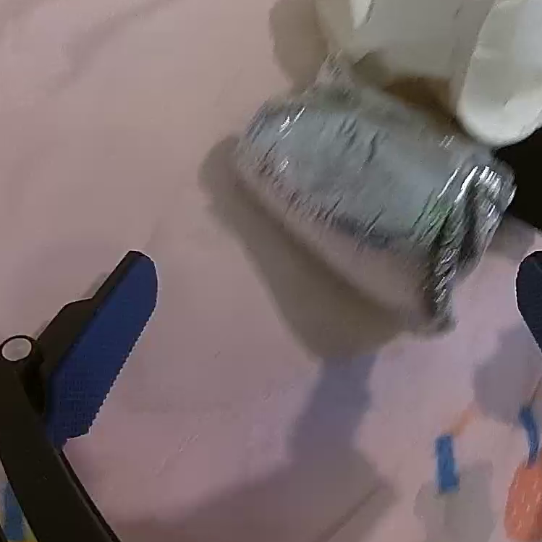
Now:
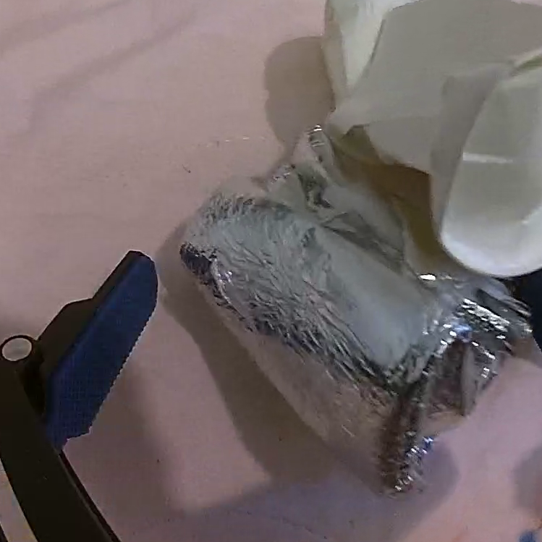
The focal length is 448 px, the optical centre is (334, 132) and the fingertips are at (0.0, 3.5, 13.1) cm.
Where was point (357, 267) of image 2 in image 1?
[392, 144]
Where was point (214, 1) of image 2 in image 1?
out of view
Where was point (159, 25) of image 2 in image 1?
out of view
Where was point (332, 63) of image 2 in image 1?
[327, 15]
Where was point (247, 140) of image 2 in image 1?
[265, 77]
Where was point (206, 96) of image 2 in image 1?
[226, 41]
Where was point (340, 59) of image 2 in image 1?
[344, 8]
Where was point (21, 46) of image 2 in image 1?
out of view
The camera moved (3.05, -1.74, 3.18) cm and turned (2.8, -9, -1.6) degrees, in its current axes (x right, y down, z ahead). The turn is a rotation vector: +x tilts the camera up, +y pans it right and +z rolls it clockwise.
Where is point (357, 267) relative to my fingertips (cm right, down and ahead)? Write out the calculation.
In image 1: (392, 144)
Lens distortion: small
Corrected for the turn = (392, 144) rotated by (-2.8, 9, 1.6) degrees = (465, 169)
Parallax in x = 465 − 357 = 108 px
Pixels from centre = 465 − 334 = 131 px
Depth = (focal length × move right − pixels from centre × move ahead) / parallax = (448 × 3.05 − 131 × 3.18) / 108 = (1366.4 − 416.58) / 108 = 949.82 / 108 = 8.8 cm
Right of the camera = (x − centre x) × depth / focal length = (357 − 334) × 8.8 / 448 = 0.5 cm
Down from the camera = (y − centre y) × depth / focal length = (267 − 132) × 8.8 / 448 = 2.7 cm
Offset = (right, down, depth) − fingertips = (0.5, 2.7, 8.8) − (0.0, 3.5, 13.1) = (0.5, -0.8, -4.3) cm
Would closing now pinch that exact spot? no
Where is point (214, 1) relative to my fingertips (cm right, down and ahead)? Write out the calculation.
In image 1: out of view, so can't triangulate
Depth ≈ 17.9 cm
Right of the camera ≈ -5.1 cm
Down from the camera ≈ -5.5 cm
Offset = (right, down, depth) − fingertips = (-5.1, -5.5, 17.9) − (0.0, 3.5, 13.1) = (-5.1, -9.0, 4.8) cm
Would closing now pinch that exact spot? no
